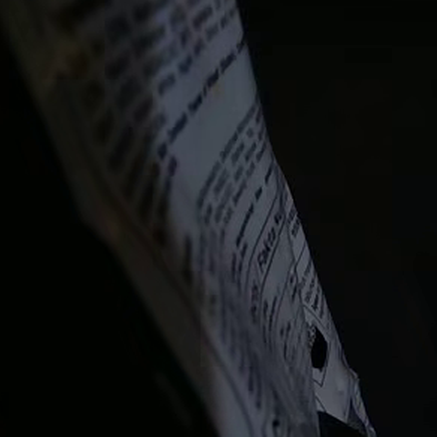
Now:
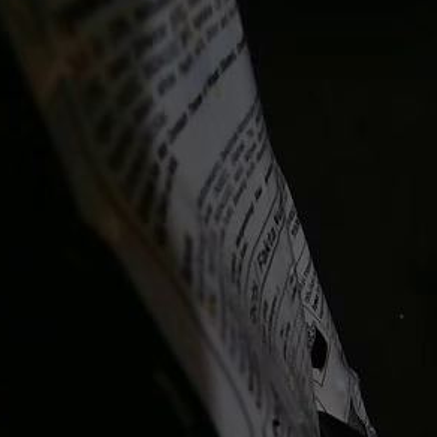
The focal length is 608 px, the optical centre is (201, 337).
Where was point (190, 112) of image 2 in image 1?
on the gripper
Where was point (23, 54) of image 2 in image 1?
on the gripper
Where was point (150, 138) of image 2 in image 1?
on the gripper
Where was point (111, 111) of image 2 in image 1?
on the gripper
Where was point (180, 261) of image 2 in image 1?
on the gripper
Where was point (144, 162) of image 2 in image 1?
on the gripper
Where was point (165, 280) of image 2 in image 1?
on the gripper
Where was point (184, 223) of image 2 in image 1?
on the gripper
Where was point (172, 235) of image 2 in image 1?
on the gripper
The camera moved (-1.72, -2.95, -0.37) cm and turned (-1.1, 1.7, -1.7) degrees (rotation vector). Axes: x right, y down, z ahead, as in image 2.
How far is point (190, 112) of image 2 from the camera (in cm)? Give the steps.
In image 1: it moves with the camera, so can't triangulate
Depth by eye ~ 5.8 cm
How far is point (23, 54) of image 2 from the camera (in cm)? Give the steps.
In image 1: it moves with the camera, so can't triangulate
Depth by eye ~ 4.6 cm
